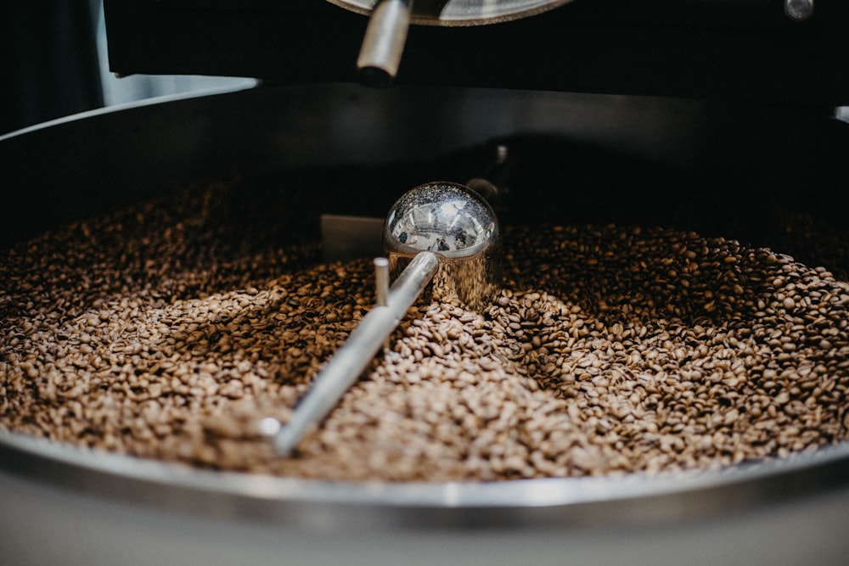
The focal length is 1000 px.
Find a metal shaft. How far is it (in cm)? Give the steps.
Pixel: (357, 352)
Edge pixels: (278, 452), (434, 254)
Size in the image = sqrt((434 - 278)^2 + (452 - 254)^2) = 252 px
Physical size: about 18.0 cm
Depth = focal length * physical size / size in the image = 1000 * 18.0 / 252 = 71.4 cm
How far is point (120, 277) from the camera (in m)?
1.034
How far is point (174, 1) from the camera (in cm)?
97.5
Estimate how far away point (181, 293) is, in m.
1.044
